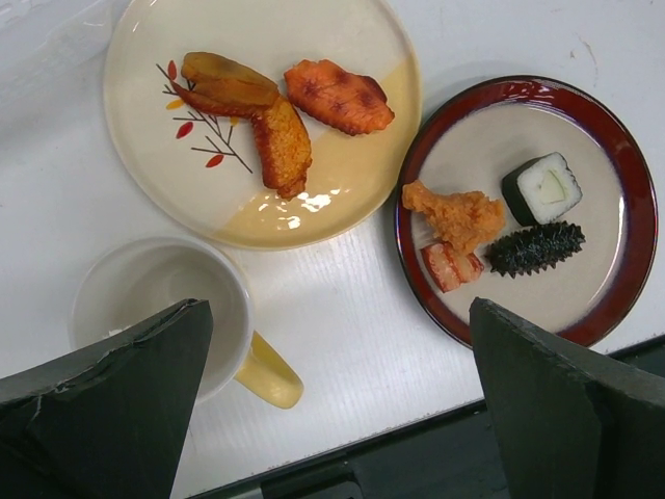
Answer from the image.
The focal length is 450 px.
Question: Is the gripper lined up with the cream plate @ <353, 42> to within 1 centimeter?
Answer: No

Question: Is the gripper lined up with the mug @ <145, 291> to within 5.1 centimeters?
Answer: No

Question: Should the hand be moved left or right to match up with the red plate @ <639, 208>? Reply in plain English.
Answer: Relative to my fingers, the red plate @ <639, 208> is on my right.

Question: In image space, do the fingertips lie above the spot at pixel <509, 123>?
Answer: No.

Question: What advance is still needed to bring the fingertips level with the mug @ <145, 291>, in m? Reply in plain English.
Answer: Along where the gripper points, the separation between its tips and the mug @ <145, 291> is 0.048 meters.

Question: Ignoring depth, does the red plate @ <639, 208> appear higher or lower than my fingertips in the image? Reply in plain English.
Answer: The red plate @ <639, 208> is higher in the image.

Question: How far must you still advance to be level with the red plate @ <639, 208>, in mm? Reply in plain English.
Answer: For the fingertips to be even with the red plate @ <639, 208>, the arm must advance 163 millimeters.

